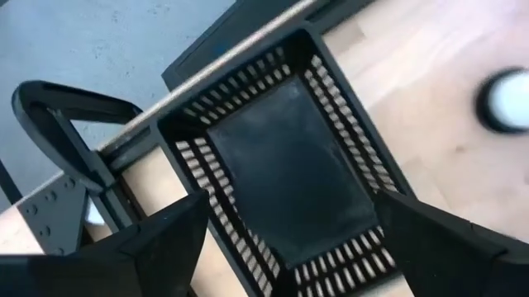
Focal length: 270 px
Am I, at my fingertips, closer than 3 inches to the black tray at 288,165? True or false?
=> false
